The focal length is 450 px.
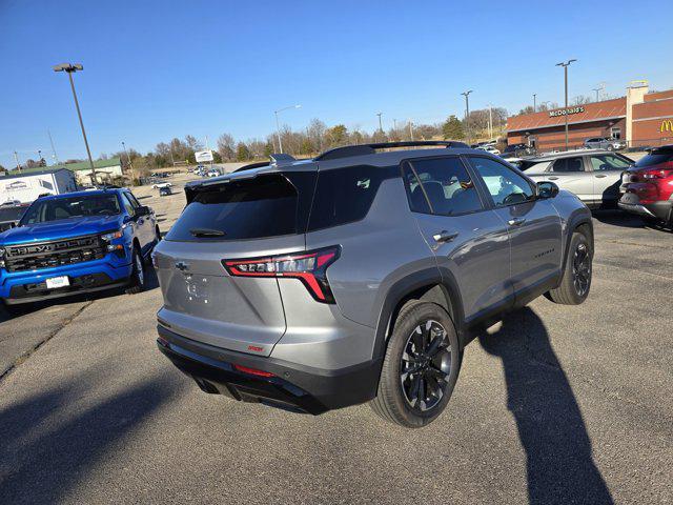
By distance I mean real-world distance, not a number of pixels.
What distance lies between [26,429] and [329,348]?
2.63 m

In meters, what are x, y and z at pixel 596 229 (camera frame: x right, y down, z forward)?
(5.51, -0.48, 9.56)

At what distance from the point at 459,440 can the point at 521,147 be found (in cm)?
4923

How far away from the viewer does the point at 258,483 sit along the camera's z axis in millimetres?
2582

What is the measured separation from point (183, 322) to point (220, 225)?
2.26ft

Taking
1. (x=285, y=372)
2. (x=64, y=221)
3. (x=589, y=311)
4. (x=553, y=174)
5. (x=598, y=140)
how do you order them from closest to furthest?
(x=285, y=372) → (x=589, y=311) → (x=64, y=221) → (x=553, y=174) → (x=598, y=140)

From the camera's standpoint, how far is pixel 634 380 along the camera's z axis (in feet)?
10.9

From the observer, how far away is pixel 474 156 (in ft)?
12.6

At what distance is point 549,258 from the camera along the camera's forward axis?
14.2 feet

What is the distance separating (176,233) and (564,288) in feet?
12.7

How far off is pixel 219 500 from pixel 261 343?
89cm

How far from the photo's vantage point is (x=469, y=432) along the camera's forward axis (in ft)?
9.43

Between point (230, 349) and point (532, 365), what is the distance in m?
2.46

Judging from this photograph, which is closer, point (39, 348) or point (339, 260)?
point (339, 260)

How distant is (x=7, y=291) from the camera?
5.96m

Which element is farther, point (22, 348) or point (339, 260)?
point (22, 348)

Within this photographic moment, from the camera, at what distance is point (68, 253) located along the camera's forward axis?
19.8 ft

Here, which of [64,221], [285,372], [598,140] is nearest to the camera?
[285,372]

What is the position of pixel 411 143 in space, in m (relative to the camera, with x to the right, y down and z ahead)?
(0.62, -0.89, 3.71)

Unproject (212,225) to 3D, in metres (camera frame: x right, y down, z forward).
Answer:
(-0.78, -0.17, 2.85)

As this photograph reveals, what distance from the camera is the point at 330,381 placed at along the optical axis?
8.00 ft

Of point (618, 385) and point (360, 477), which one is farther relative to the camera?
point (618, 385)

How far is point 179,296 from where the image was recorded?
2.98 m
